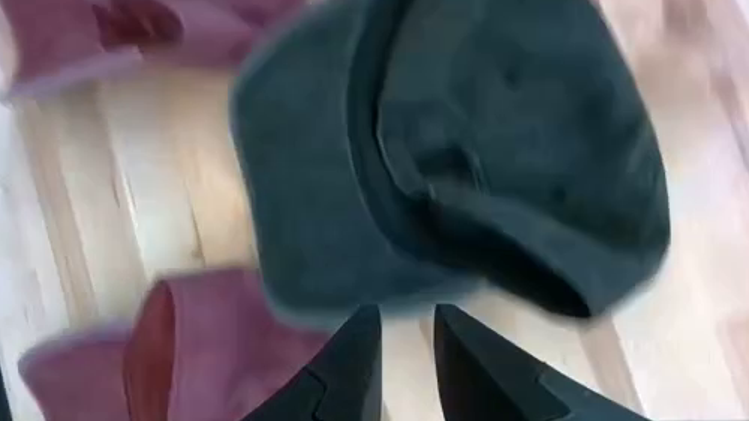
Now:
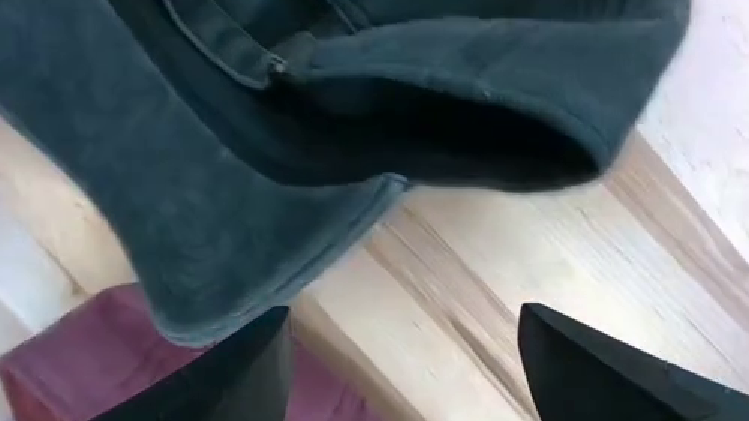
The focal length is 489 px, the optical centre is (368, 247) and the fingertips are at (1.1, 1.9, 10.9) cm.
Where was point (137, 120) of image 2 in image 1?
[320, 175]
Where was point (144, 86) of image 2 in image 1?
[337, 158]
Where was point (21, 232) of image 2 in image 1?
[183, 201]
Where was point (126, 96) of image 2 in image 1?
[322, 158]
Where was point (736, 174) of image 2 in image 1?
[659, 371]
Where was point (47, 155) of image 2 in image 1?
[242, 168]
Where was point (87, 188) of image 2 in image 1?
[253, 196]
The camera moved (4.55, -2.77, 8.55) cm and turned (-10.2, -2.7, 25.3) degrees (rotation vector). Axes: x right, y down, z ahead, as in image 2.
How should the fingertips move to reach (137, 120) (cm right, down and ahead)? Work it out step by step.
Same point in image 1: (320, 175)
Lens distortion: small
Corrected for the turn = (320, 175) rotated by (10.2, 2.7, -25.3) degrees = (295, 110)
Disparity in x = 295 - 137 = 158 px
Pixels from centre = 295 - 368 = -73 px
Depth = (focal length · move right - pixels from centre · move ahead) / disparity = (489 · 4.55 - (-73) · 8.55) / 158 = (2224.95 - (-624.15)) / 158 = 2849.1 / 158 = 18.0 cm
Right of the camera = (x - centre x) · depth / focal length = (137 - 368) · 18.0 / 489 = -8.5 cm
Down from the camera = (y - centre y) · depth / focal length = (120 - 247) · 18.0 / 489 = -4.7 cm
From the fingertips = (right, down, depth) - fingertips = (-8.5, -4.7, 18.0) - (1.1, 1.9, 10.9) = (-9.6, -6.6, 7.1) cm
If I closed now, would that point be between the fingertips? no
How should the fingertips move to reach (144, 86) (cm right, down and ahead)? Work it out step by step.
Same point in image 1: (337, 158)
Lens distortion: small
Corrected for the turn = (337, 158) rotated by (10.2, 2.7, -25.3) degrees = (302, 86)
Disparity in x = 302 - 144 = 158 px
Pixels from centre = 302 - 368 = -66 px
Depth = (focal length · move right - pixels from centre · move ahead) / disparity = (489 · 4.55 - (-66) · 8.55) / 158 = (2224.95 - (-564.3)) / 158 = 2789.25 / 158 = 17.7 cm
Right of the camera ≈ -8.2 cm
Down from the camera ≈ -5.9 cm
From the fingertips = (right, down, depth) - fingertips = (-8.2, -5.9, 17.7) - (1.1, 1.9, 10.9) = (-9.3, -7.8, 6.8) cm
If I closed now, would that point be between the fingertips? no
